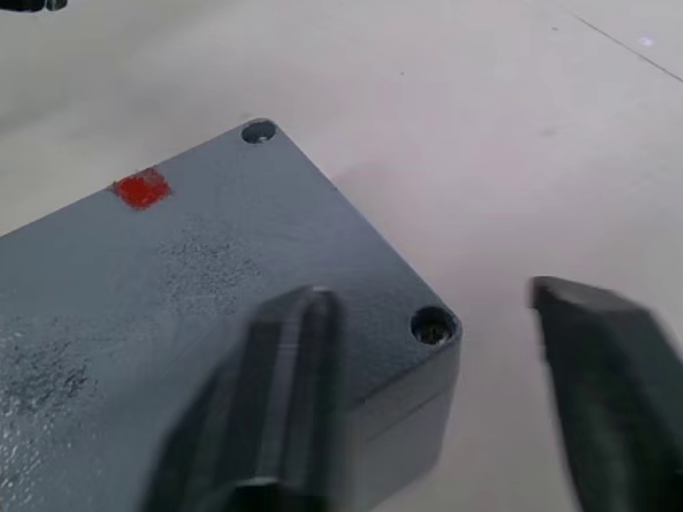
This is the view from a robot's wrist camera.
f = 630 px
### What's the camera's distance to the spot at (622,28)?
25.8 cm.

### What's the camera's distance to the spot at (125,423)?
10.5 cm.

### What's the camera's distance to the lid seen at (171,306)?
11.9 cm.

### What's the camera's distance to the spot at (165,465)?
6.3 cm.

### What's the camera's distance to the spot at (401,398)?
11.1 cm.

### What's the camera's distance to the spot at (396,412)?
11.4 cm.

